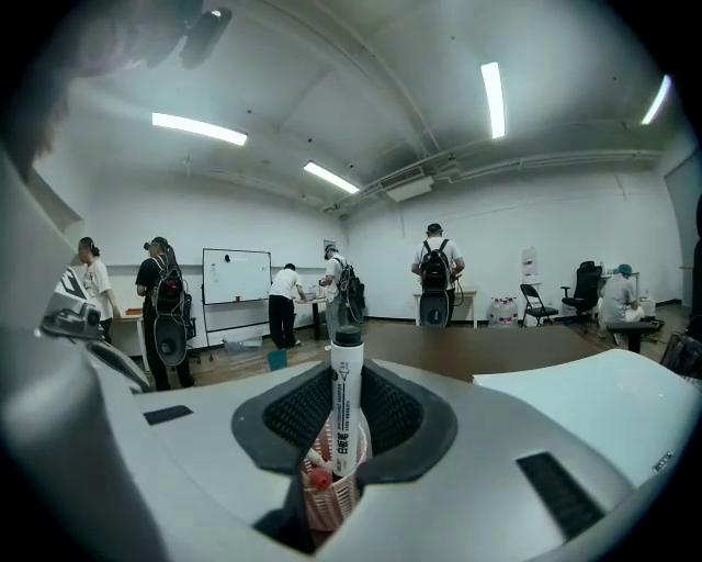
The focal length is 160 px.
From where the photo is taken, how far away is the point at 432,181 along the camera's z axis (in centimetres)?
274.3

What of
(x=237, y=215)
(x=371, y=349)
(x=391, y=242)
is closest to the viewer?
(x=371, y=349)

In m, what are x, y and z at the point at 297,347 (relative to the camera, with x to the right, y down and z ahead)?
(-0.854, 1.119, 2.519)

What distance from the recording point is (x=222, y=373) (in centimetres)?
157.8

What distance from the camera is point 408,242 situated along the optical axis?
3.603 m

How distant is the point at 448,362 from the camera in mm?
372

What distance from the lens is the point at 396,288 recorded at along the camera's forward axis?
3.853m

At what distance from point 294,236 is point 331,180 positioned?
5.087ft

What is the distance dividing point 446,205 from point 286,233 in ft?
11.329

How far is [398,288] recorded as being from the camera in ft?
12.524

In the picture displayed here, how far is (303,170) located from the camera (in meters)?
2.888

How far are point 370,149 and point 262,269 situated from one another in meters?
3.005

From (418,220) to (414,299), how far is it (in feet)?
5.813

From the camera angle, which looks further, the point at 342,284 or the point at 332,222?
the point at 332,222

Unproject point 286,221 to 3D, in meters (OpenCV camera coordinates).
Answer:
(-1.412, -1.287, 3.447)

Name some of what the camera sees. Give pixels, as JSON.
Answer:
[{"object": "pen holder", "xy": [330, 499]}, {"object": "marker", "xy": [346, 412]}]

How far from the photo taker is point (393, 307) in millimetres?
3943

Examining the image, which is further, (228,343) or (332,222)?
(332,222)
